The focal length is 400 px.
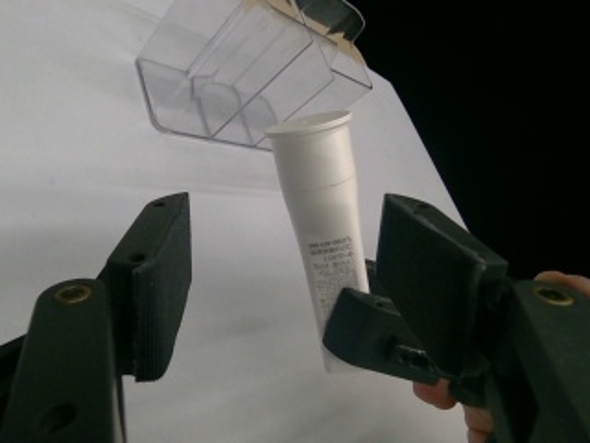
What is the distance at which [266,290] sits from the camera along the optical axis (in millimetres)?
246

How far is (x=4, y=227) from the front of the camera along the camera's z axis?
15.2 centimetres

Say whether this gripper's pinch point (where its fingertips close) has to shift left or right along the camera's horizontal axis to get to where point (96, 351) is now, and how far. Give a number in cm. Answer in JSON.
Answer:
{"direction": "left", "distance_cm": 2.8}

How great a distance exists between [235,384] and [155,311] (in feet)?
0.469

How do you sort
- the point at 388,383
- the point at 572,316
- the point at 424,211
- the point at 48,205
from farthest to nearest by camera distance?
the point at 388,383, the point at 48,205, the point at 424,211, the point at 572,316

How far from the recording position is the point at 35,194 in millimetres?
167

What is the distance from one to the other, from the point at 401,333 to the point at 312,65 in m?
0.162

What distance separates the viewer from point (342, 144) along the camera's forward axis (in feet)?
0.393

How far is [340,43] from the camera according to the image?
0.948ft

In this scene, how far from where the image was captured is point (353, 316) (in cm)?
12.8

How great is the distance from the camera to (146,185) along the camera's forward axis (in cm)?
21.4

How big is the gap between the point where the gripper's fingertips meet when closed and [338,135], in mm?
31

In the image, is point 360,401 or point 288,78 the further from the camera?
point 360,401

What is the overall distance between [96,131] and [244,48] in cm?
9.0

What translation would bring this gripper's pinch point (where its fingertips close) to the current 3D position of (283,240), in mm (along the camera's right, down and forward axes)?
(-8, 11, 168)

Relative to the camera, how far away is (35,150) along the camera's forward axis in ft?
0.576

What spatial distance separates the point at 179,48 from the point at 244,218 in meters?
0.112

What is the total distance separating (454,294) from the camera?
0.261 ft

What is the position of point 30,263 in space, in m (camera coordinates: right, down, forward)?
(-0.108, 0.017, 0.153)

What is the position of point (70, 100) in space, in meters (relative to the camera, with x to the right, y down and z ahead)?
(-0.119, -0.064, 0.201)

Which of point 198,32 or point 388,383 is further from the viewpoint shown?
point 388,383

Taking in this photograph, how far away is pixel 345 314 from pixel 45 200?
5.48 inches

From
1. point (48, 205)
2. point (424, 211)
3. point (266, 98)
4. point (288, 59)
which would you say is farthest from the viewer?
point (266, 98)

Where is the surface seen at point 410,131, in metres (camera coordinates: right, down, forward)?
(0.171, -0.134, 0.619)

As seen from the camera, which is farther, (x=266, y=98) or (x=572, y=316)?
(x=266, y=98)

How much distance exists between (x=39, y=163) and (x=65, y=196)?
0.019 metres

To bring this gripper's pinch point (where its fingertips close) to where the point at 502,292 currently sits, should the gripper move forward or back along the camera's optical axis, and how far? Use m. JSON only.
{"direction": "back", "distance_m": 0.036}
